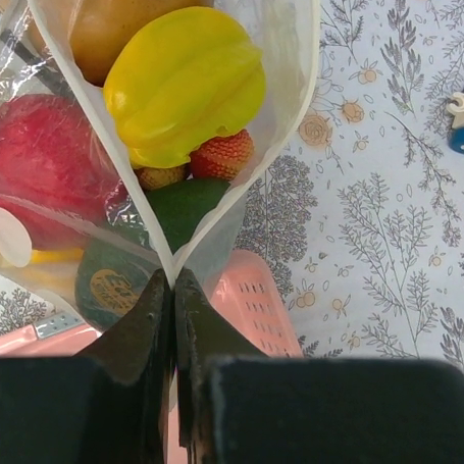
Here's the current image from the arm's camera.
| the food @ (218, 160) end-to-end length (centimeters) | 3 |
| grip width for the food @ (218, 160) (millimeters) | 18 |
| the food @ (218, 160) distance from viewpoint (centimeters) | 18 |
